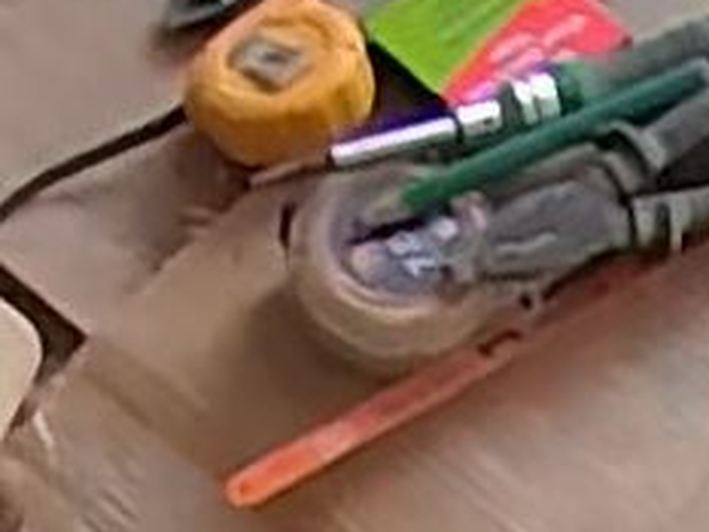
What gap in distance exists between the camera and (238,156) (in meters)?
0.773

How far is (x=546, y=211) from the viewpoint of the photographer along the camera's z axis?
28.17 inches

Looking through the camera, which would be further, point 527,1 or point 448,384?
point 527,1

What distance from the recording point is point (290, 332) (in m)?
0.735

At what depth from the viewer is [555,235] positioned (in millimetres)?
710

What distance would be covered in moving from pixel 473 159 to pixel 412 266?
0.154 feet

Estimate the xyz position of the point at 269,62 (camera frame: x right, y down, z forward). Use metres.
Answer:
(-0.032, -0.076, 0.781)

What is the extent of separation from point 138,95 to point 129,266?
7.1cm

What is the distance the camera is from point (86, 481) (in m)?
0.724

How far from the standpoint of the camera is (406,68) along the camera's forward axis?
787 mm

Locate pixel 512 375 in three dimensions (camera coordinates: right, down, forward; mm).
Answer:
(55, 38, 731)

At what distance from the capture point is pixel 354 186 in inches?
29.27

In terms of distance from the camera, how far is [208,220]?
774 mm

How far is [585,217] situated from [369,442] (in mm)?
108

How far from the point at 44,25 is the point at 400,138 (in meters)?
0.175

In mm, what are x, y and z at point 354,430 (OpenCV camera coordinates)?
(0, 55, 704)

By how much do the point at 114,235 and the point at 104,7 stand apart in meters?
0.104

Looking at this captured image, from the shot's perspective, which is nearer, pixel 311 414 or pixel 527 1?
pixel 311 414

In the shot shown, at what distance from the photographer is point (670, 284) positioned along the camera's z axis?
0.742 meters

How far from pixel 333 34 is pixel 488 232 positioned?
0.112 m
